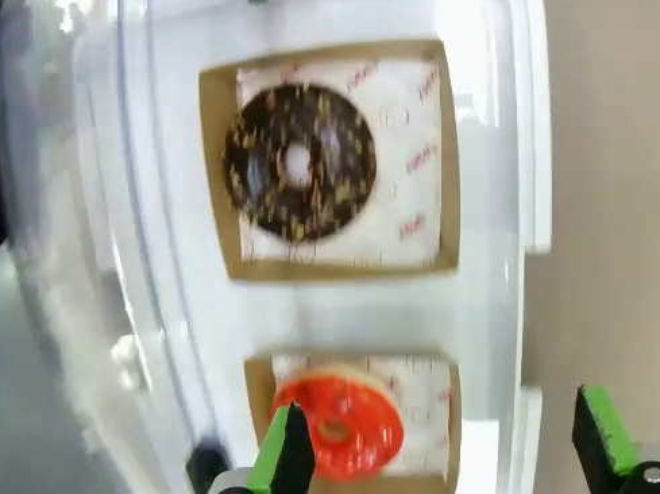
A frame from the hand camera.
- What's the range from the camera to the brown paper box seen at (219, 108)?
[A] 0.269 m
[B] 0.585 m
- A
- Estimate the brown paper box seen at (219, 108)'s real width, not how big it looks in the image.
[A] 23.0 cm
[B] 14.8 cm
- B
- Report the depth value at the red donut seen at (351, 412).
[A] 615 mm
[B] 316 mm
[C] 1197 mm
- B
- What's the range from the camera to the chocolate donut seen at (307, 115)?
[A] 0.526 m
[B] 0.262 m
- B
